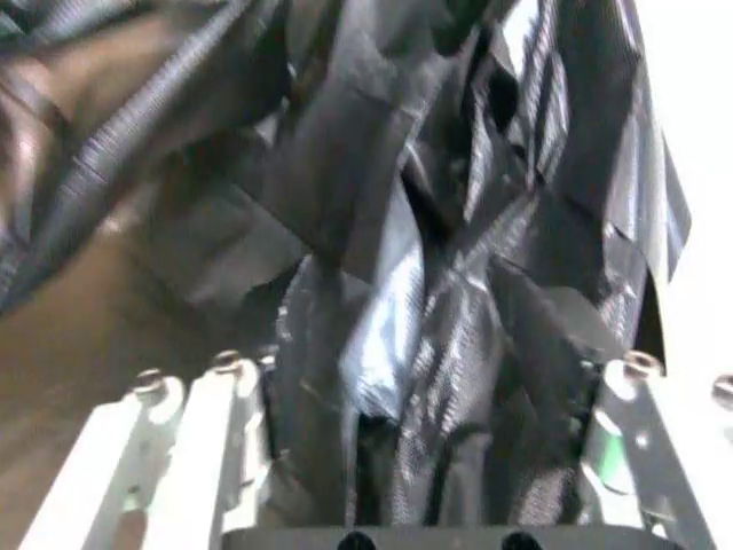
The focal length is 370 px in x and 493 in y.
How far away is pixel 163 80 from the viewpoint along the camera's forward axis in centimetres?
9.6

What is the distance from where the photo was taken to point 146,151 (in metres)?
0.099

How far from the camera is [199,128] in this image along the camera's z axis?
10.5 cm

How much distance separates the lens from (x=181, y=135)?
10.3 cm
